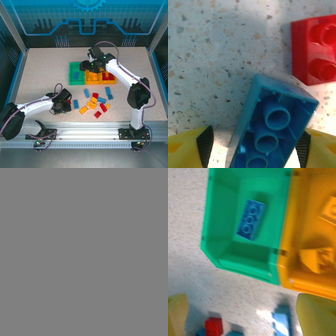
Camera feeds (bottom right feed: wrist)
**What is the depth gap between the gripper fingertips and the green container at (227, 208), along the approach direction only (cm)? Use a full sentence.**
Along the gripper's pointing direction, the green container at (227, 208) lies ahead of the fingertips by 19.3 cm.

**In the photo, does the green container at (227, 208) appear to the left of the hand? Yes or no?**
yes

